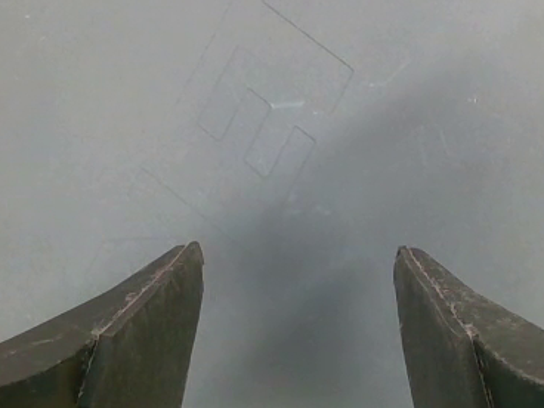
what depth is pixel column 209, row 201 at
I need it in centimeters.
19.5 cm
distance camera the flat dark navy switch box at column 330, row 25
I need it in centimeters.
18.9 cm
What's the straight distance from pixel column 136, row 85 over to pixel column 209, row 201, in centimeters?
4.6 cm
the depth at pixel column 271, row 86, in centimeters?
19.2 cm
From where the camera is, is pixel column 133, row 312 the more distant one compared to pixel column 136, row 85? Return a boolean.
false
How far does pixel column 311, row 104 lie from the point of view of this shot, in centimeters?
19.0 cm
distance camera pixel column 15, row 331
I need it in centimeters.
20.4 cm
Can you tell how far pixel column 55, row 198 is from the camera, in centimeters?
20.2 cm
